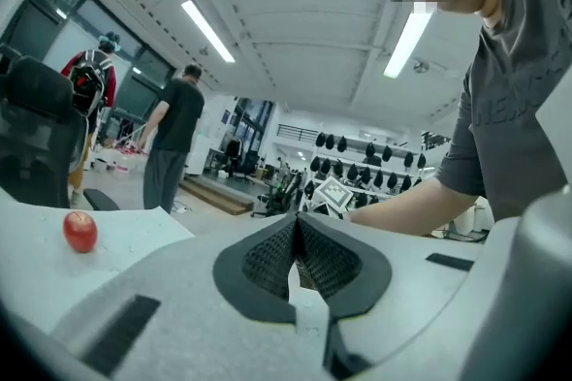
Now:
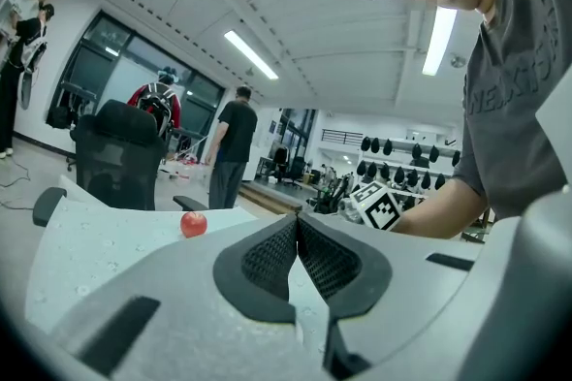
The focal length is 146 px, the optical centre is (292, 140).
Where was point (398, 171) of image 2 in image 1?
[352, 168]
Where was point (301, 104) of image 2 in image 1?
[258, 94]
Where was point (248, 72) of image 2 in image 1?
[203, 51]
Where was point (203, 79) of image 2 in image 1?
[153, 57]
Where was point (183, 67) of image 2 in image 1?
[134, 40]
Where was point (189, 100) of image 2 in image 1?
[135, 78]
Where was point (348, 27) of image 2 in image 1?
[317, 17]
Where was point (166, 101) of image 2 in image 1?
[101, 72]
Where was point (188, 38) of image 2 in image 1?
[144, 6]
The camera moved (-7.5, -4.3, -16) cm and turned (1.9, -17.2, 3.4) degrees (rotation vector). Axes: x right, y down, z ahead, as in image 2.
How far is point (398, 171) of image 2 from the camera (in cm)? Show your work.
Match in image 1: (352, 168)
Lens distortion: too large to triangulate
Estimated depth ≈ 202.9 cm
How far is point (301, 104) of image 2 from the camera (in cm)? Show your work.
Match in image 1: (258, 94)
Lens distortion: small
With the camera's turn undone = (258, 94) rotated by (-1.9, 17.2, -3.4) degrees = (300, 101)
Parallax in y = 101 − 104 = -3 px, too small to triangulate
Estimated depth ≈ 404.7 cm
